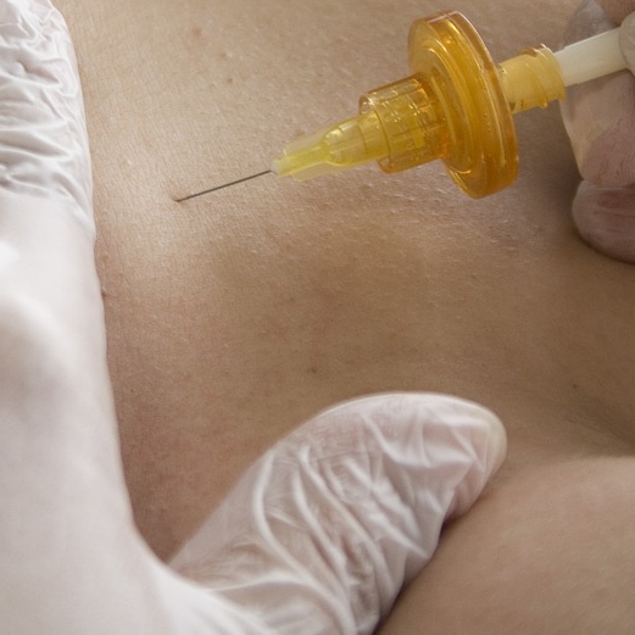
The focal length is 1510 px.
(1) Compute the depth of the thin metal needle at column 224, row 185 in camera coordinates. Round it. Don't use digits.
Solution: Seven inches
